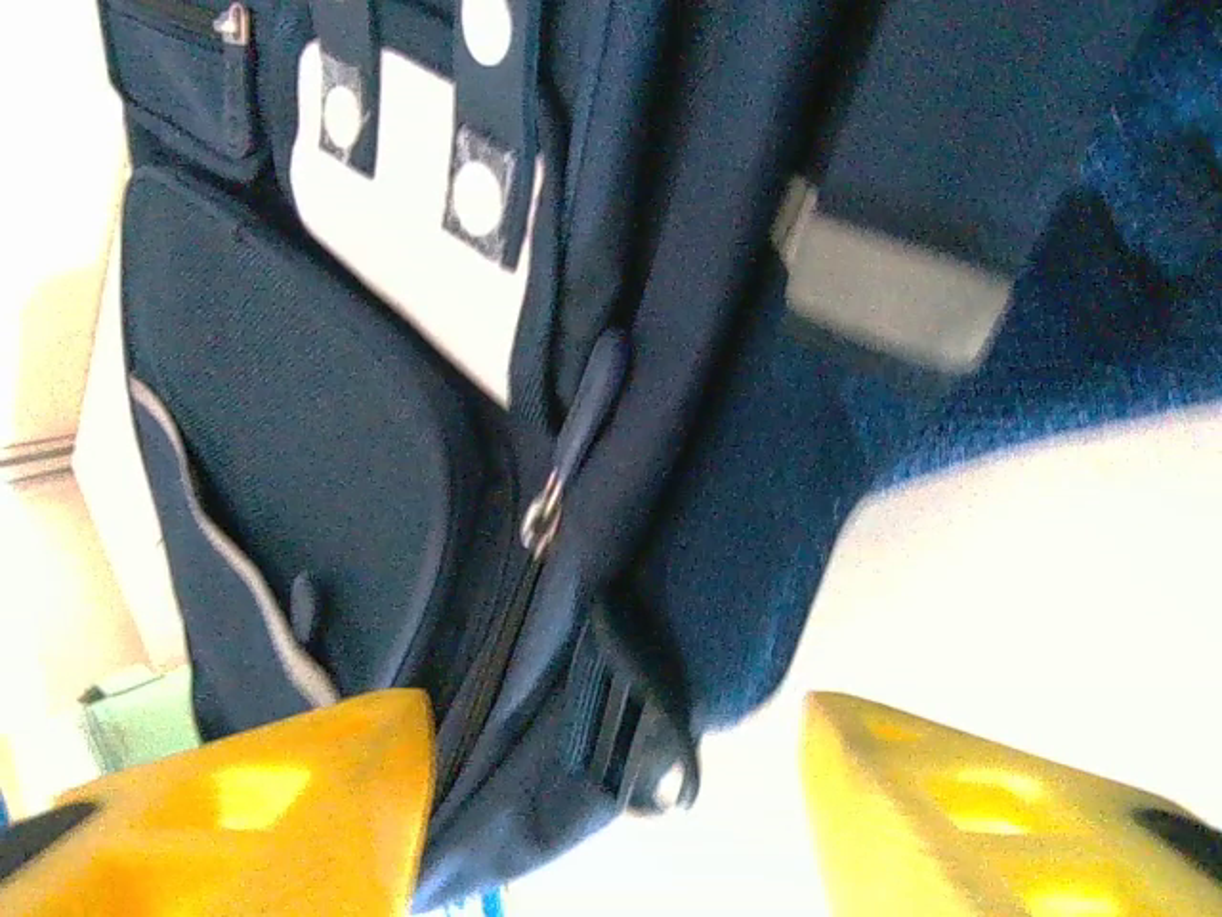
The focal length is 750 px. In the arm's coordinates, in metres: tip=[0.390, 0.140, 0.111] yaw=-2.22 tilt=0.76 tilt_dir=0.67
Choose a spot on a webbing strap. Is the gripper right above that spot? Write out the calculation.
Webbing strap: pixel (917, 134)
Going straight down, the gripper lands at: (790, 608)
Gap right in the picture ≈ 0.015 m
Gap up in the picture ≈ 0.071 m
Picture right, in the arm's axes = (cos(yaw), sin(yaw)) = (cos(-2.22), sin(-2.22)) = (-0.605, -0.797)
Picture up, in the arm's axes = (-sin(yaw), cos(yaw)) = (0.797, -0.605)
Move = gap right × picture right + gap up × picture up = 0.015 × (-0.605, -0.797) + 0.071 × (0.797, -0.605) = (0.048, -0.055) m
Goal = tip + move = (0.390, 0.140) + (0.048, -0.055) = (0.438, 0.085) m
Length of the move = √(0.048² + (-0.055)²) = 0.073 m
Lined up (within 0.02 m)? 0.073 ≥ 0.02, so no
